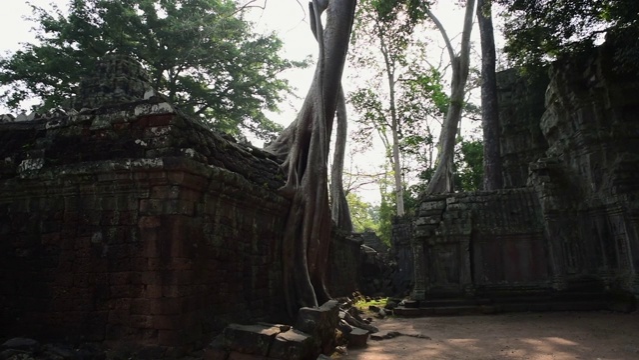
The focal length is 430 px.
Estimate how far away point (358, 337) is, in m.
5.635
